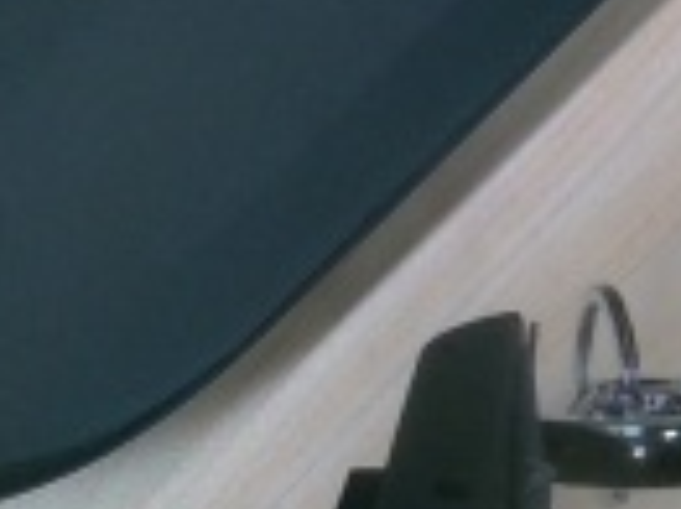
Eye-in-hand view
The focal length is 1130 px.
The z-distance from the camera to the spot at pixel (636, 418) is 4.2 in.
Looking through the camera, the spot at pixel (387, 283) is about 7.8 in away.
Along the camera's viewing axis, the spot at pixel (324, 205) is 7.8 in out.
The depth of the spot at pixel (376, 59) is 7.8 in.
